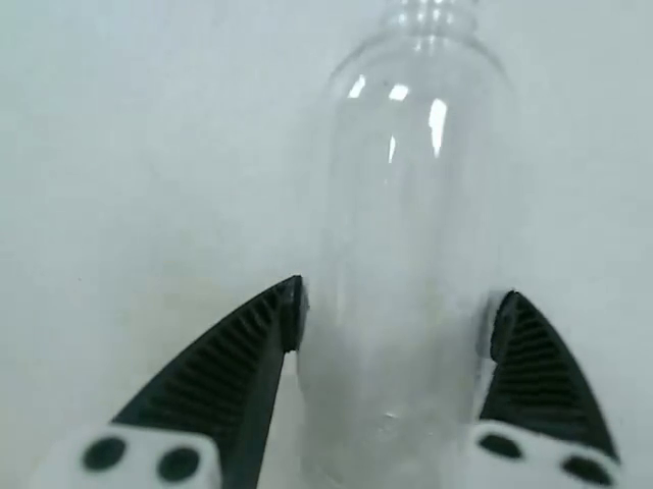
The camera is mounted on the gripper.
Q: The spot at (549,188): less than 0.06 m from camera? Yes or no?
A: no
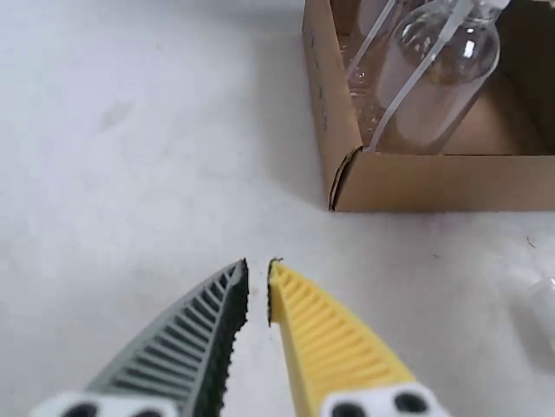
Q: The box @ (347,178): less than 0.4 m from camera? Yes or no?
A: yes
